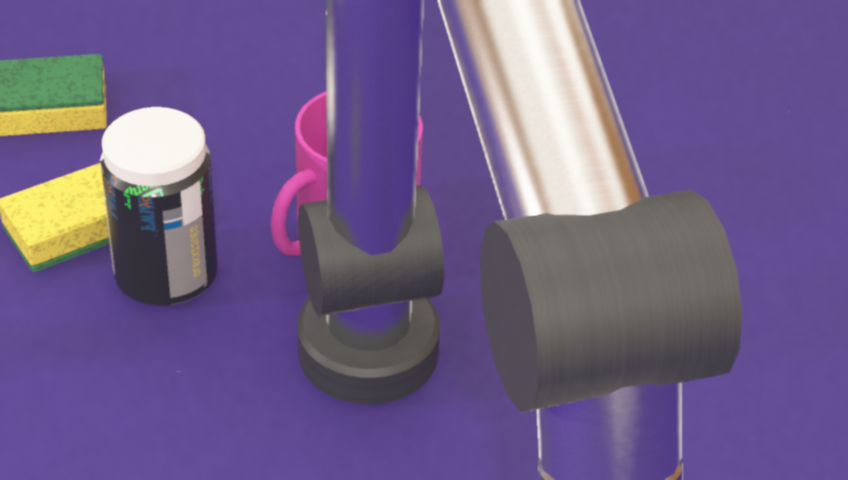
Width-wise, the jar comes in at 0.07 m.
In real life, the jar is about 0.14 m long.
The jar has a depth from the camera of 1.18 m.
